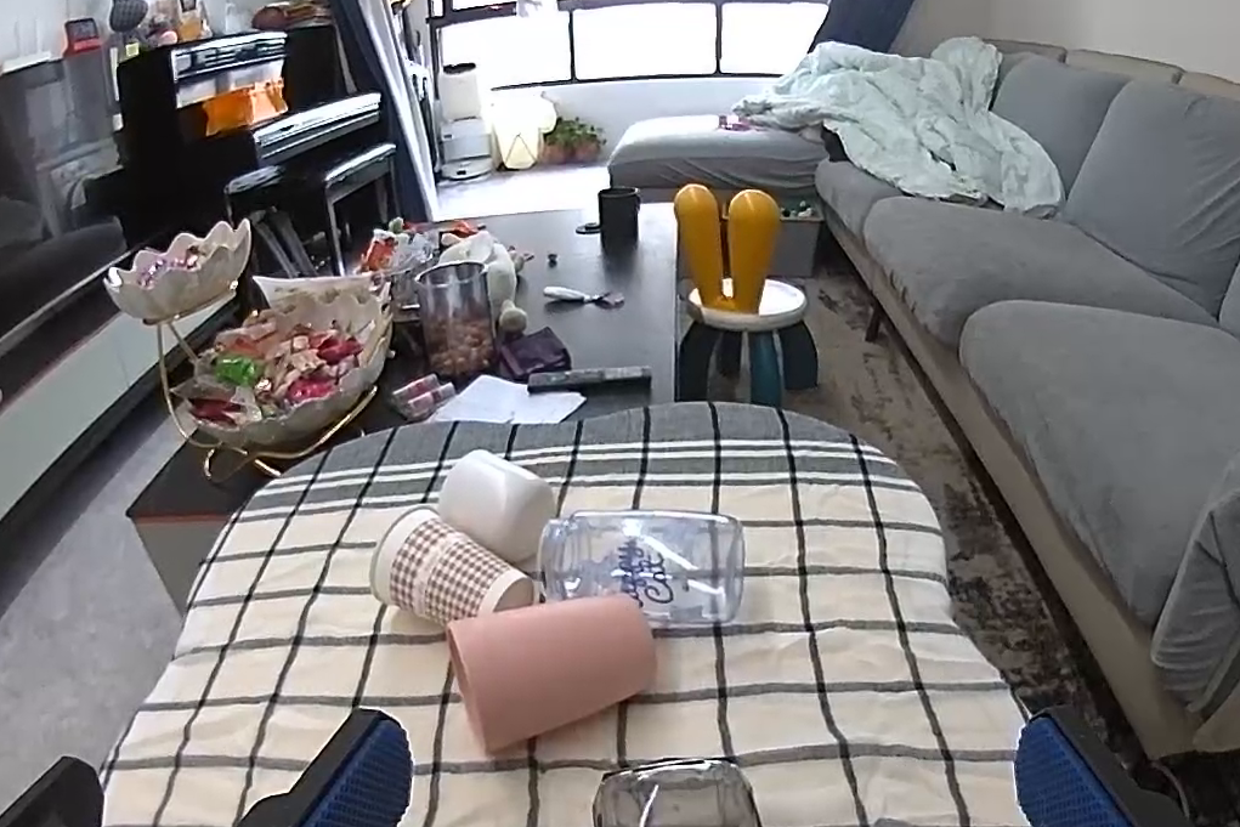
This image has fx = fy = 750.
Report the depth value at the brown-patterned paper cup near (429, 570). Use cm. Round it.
Estimated at 43 cm.
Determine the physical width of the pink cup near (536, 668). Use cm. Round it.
Something like 7 cm.
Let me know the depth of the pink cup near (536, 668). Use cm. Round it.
The camera is 37 cm from the pink cup near (536, 668).
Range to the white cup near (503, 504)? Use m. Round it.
Looks like 0.49 m.
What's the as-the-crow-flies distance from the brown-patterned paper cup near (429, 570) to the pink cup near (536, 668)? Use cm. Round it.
11 cm or so.
